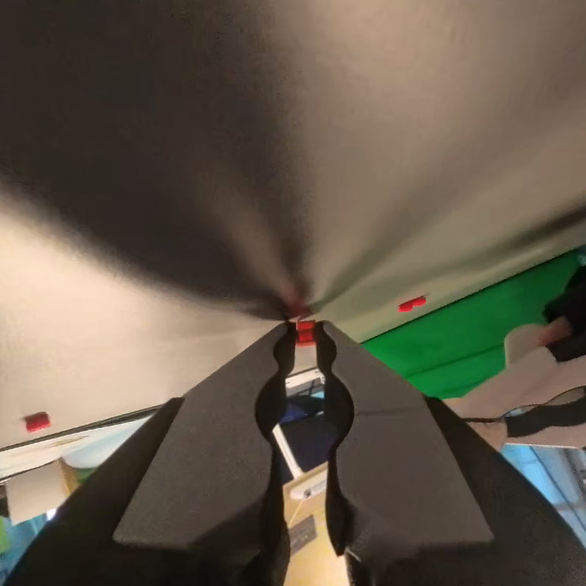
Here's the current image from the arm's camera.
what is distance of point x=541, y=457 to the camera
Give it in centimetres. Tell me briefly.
Close to 243.9 cm.
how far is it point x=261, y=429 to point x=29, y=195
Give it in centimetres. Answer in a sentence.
The distance is about 6.3 cm.
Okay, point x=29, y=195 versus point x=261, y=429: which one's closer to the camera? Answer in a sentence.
That's point x=29, y=195.
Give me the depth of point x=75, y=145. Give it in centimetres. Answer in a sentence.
The camera is 4.0 cm from point x=75, y=145.
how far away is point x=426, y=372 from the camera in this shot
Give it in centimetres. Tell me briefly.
36.5 cm from the camera.
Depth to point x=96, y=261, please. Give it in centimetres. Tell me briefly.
6.0 cm or so.
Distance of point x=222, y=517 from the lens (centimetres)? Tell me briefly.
Approximately 6.2 cm.
